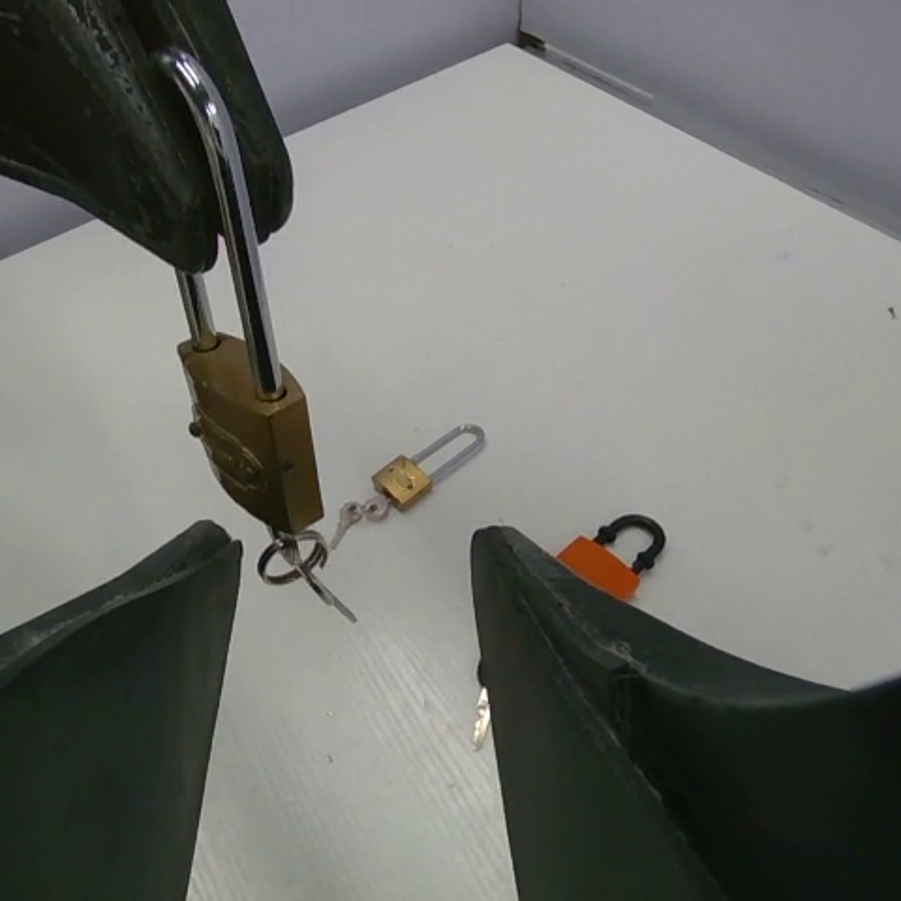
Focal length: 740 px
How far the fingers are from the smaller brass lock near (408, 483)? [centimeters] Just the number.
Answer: 31.5
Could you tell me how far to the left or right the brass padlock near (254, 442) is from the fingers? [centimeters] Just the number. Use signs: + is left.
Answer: +1.5
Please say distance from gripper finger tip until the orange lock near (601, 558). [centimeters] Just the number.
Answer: 29.1
